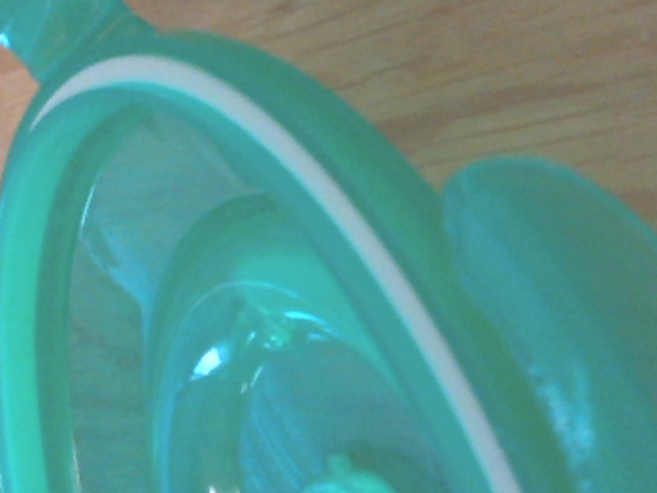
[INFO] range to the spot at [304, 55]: 18.3 centimeters
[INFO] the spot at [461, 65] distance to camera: 16.1 centimeters
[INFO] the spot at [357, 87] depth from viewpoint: 17.6 centimeters
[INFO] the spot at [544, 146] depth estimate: 15.2 centimeters
